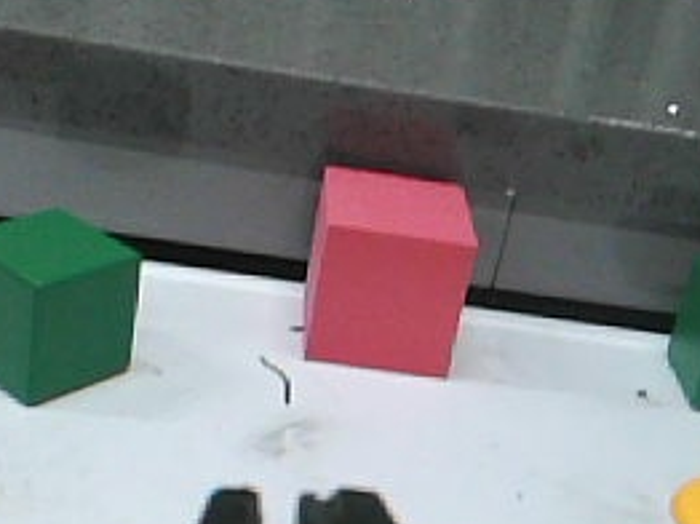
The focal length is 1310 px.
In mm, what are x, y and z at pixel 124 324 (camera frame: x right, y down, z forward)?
(-83, 23, 479)

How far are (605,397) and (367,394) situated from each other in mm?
103

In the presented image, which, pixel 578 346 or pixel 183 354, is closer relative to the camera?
pixel 183 354

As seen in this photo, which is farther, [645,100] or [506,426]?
[645,100]

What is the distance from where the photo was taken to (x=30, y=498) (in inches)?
16.25

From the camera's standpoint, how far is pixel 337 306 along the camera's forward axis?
513 millimetres

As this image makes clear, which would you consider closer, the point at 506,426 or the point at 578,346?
the point at 506,426

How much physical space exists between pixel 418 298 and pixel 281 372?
6.1 cm

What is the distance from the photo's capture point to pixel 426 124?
556 millimetres

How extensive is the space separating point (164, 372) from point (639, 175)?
222 millimetres

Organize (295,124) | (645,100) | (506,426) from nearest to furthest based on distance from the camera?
1. (506,426)
2. (295,124)
3. (645,100)

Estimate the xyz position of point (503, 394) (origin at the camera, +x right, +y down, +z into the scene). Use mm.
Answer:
(62, 53, 529)

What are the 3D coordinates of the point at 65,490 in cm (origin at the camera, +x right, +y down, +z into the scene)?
(-9.2, 7.4, 42.0)

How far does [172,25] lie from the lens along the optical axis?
1.892 ft

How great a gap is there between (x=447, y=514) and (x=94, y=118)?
0.231m

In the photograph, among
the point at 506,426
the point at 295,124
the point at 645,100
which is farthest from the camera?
the point at 645,100

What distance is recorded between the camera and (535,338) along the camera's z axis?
0.576 metres

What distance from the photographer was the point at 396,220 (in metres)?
0.512

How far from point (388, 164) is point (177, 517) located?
0.673 feet

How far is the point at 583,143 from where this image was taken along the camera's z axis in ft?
1.840

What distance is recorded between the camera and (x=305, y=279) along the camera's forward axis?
59.2 centimetres

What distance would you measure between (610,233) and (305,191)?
13.6cm

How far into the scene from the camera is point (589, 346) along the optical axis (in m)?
0.577
